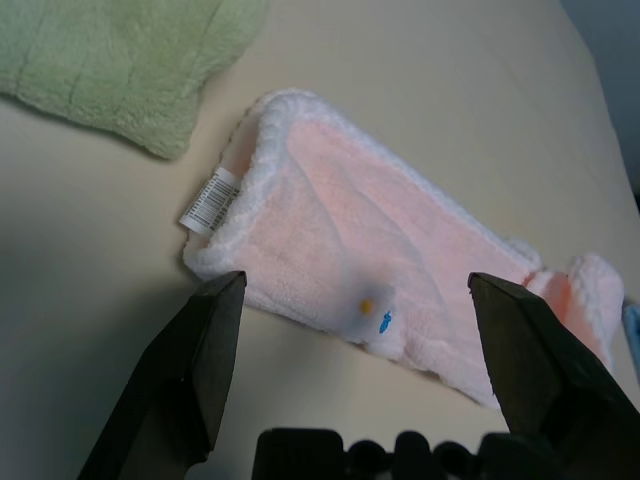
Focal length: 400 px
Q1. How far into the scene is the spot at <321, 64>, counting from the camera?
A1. 23.3 cm

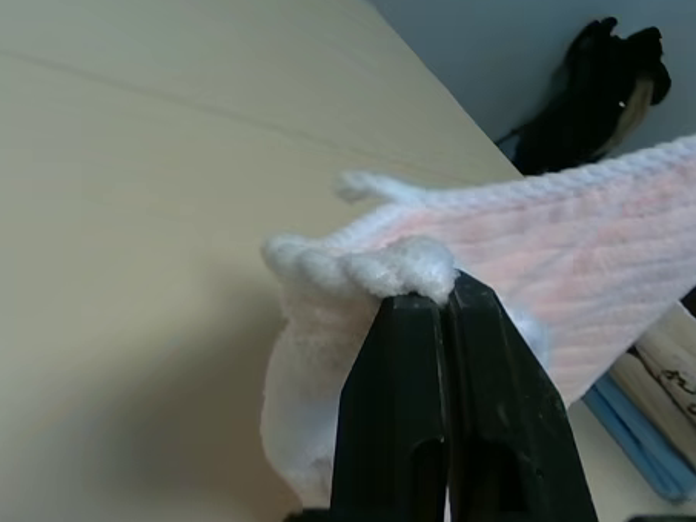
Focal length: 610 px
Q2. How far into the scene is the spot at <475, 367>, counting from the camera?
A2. 8.8 cm

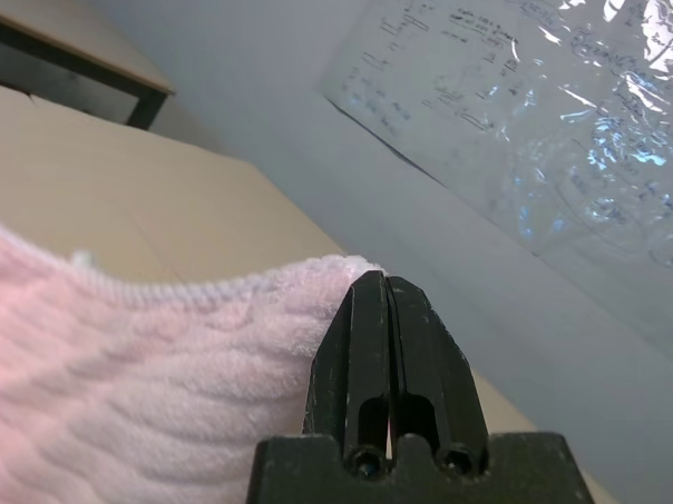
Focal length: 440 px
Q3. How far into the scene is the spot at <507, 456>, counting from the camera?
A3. 6.2 cm

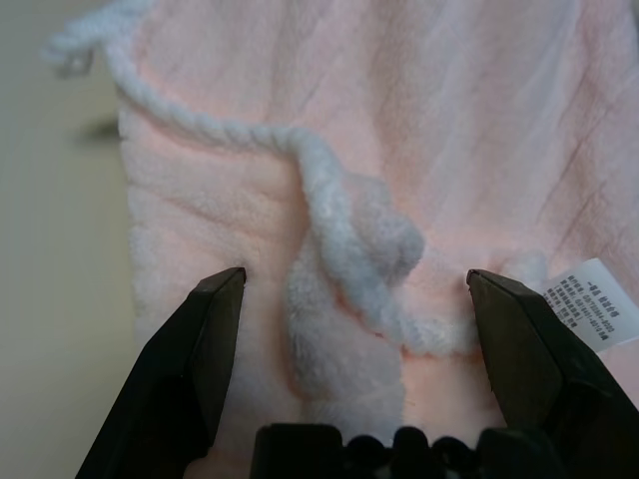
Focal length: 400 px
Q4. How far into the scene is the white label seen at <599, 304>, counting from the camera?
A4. 11.2 cm

